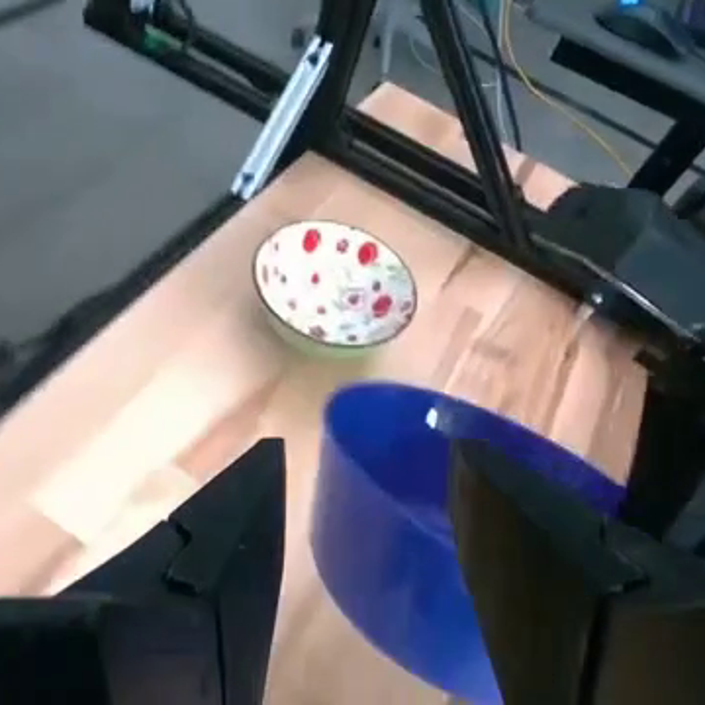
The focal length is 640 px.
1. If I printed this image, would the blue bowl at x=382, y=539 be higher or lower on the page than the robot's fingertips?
The blue bowl at x=382, y=539 is lower in the image.
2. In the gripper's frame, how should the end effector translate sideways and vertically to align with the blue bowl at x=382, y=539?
Aligning the claw with the blue bowl at x=382, y=539 in the end effector's frame takes 0.5 centimeters to the right and 3.6 centimeters down.
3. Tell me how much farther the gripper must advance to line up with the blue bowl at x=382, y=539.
2.6 centimeters in the pointing direction.
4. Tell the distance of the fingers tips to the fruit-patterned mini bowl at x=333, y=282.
It measures 41.3 centimeters.
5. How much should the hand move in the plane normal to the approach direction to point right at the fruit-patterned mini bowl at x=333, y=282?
Move the gripper 0.4 centimeters to the right and 7.1 centimeters down.
